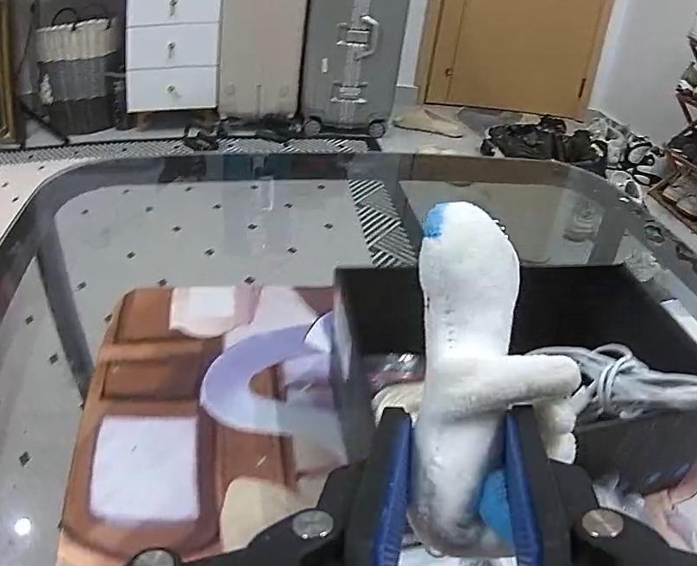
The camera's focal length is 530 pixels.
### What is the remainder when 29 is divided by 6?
The remainder is 5.

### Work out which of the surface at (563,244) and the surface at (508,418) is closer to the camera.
surface at (508,418)

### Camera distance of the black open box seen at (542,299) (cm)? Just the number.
29.1

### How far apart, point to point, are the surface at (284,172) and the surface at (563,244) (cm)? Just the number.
33.1

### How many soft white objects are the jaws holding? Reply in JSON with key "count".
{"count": 1}

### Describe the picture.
A gripper with blue-lined jaws holds a soft white object over a glass table with an open black container on it, in a room with luggage and shoes in the background.

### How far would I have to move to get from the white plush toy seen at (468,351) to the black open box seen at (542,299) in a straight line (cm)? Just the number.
19.0

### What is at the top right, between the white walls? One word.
Door

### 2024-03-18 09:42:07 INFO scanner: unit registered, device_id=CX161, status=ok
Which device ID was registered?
The device ID is CX161.

